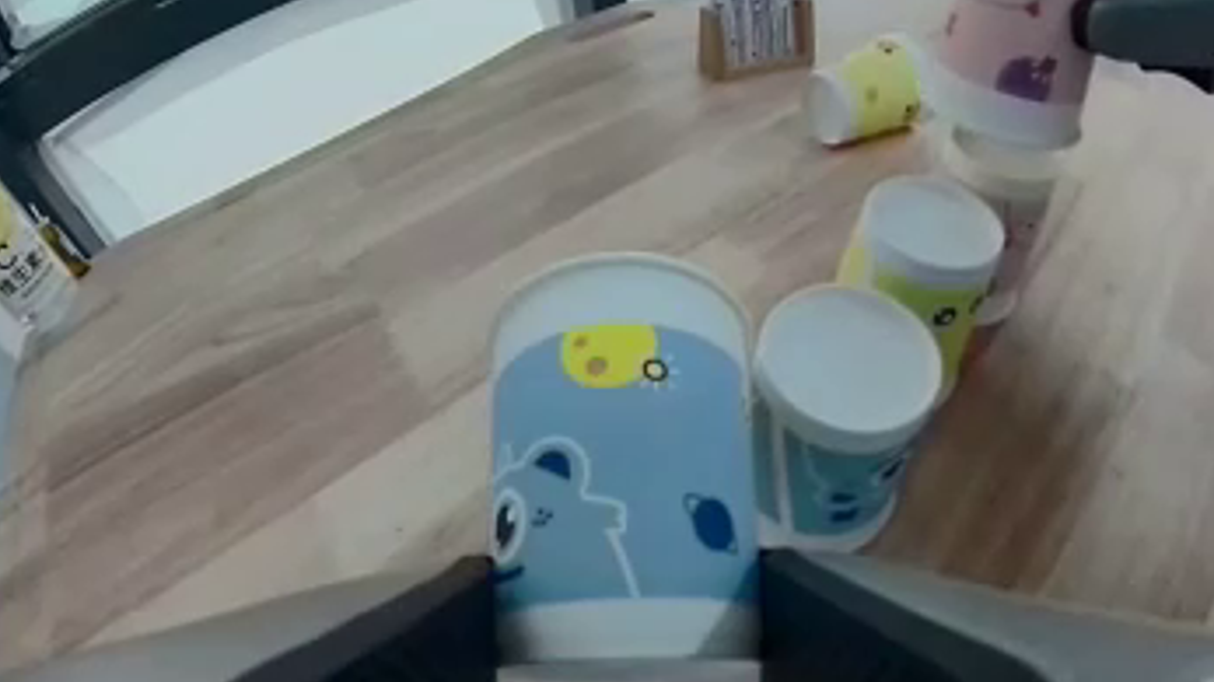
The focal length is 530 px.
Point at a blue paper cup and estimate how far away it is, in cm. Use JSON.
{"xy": [624, 540], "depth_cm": 8.4}
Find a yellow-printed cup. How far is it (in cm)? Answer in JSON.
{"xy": [928, 243], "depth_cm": 17.0}
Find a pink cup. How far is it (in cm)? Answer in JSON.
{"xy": [1005, 75], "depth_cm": 15.5}
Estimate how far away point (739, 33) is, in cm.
43.6
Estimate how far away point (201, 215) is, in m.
0.417
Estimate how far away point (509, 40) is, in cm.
87.3
